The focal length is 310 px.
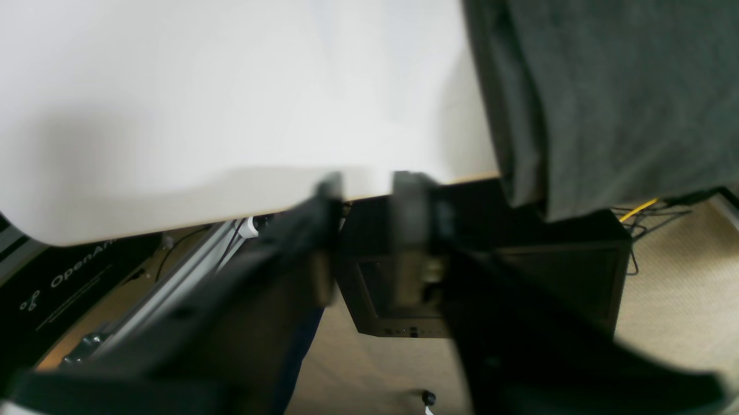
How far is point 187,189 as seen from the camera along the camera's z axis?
0.168 metres

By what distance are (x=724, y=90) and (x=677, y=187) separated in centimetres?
3.2

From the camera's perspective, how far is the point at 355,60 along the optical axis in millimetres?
114

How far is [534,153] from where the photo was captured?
0.111 metres

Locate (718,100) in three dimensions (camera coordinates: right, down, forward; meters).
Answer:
(0.103, -0.033, 0.092)

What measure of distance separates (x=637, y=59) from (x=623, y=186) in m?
0.041

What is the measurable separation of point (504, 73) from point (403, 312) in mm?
590

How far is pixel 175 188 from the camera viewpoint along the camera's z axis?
0.169 m

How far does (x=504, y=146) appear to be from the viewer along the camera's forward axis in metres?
0.115

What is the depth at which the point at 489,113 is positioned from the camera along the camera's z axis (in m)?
0.110

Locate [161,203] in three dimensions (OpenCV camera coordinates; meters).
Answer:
(-0.122, -0.004, 0.178)

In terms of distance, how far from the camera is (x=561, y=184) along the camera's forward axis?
11.2 cm

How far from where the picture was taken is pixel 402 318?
64.4 centimetres

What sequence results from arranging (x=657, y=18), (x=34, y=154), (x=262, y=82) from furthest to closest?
1. (x=34, y=154)
2. (x=262, y=82)
3. (x=657, y=18)

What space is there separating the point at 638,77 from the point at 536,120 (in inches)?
1.20

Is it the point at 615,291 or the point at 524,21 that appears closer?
the point at 524,21

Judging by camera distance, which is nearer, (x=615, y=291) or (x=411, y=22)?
(x=411, y=22)

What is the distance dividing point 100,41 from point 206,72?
0.168ft

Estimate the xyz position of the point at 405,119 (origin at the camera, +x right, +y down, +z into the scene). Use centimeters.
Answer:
(1.1, -3.5, 12.1)

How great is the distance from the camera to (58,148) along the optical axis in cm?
17.5

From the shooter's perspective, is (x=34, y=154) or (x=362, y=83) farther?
(x=34, y=154)

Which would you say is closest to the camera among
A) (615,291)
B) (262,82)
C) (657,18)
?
(657,18)

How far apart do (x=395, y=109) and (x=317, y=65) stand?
3.4 cm
